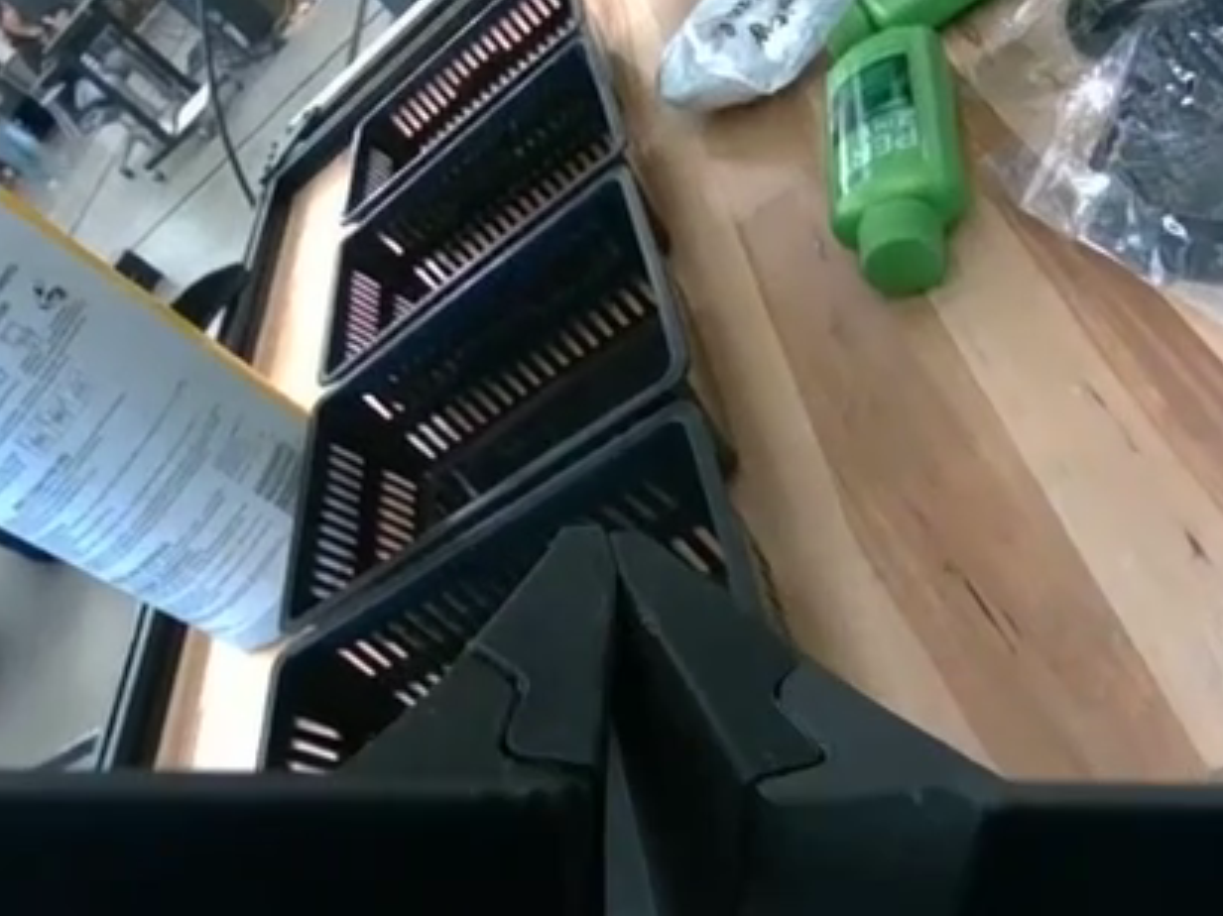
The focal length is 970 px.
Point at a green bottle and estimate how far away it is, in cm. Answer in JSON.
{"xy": [897, 173], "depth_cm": 27.3}
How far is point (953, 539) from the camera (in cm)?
22.4
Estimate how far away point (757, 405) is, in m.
0.293
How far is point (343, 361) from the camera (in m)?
0.410
